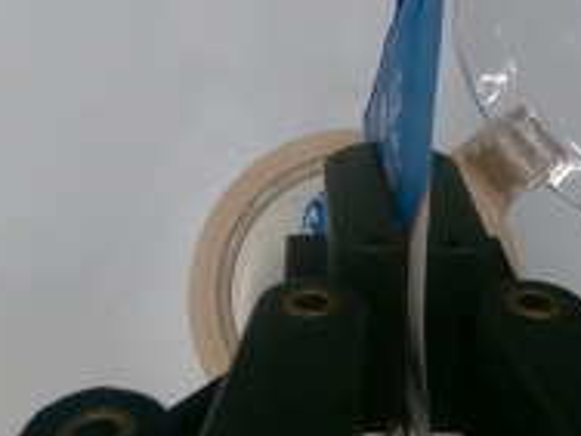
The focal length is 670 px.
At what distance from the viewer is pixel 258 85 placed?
26.0 cm

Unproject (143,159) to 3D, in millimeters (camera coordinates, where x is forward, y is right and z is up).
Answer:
(251, -53, 22)

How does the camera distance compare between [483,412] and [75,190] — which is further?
[75,190]

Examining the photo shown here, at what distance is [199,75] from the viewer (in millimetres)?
259

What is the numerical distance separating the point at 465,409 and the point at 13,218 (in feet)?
0.661

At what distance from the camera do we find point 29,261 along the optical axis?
0.241 meters

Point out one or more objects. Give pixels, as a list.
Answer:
- packet (412, 78)

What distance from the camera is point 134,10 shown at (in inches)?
10.27

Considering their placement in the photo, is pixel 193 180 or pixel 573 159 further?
pixel 193 180

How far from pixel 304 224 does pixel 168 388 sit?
0.332ft

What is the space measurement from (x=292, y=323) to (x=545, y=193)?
0.216 metres

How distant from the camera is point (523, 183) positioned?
0.155 meters

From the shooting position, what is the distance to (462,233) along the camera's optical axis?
0.091m

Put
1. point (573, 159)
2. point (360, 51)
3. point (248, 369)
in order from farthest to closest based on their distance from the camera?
1. point (360, 51)
2. point (573, 159)
3. point (248, 369)

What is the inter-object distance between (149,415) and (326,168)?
0.063m

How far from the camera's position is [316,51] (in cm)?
26.5

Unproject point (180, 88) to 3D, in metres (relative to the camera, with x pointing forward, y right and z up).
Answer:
(0.257, -0.041, 0.049)

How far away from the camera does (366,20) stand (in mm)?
269
